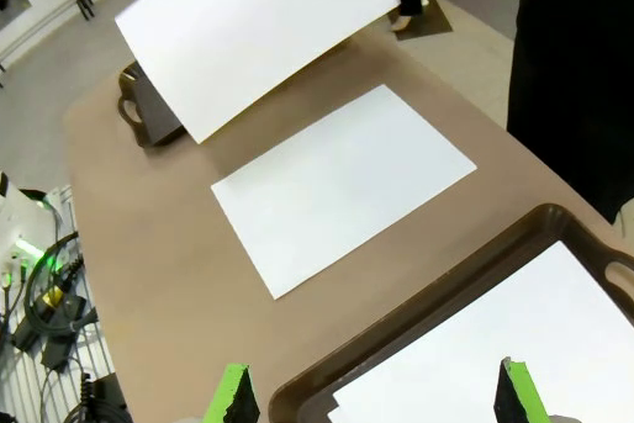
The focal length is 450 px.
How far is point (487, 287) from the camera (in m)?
0.462
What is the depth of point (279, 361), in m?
0.463
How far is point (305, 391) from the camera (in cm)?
42.8
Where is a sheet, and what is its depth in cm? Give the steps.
Position in the image: (310, 200)
Endpoints: (242, 243), (430, 126)
Span in the image = √((430 - 242)² + (243 - 126)²) = 221 px
True span ≈ 29.3 cm
Distance from the camera = focal length · true span / span in the image = 450 · 29.3 / 221 = 59.7 cm
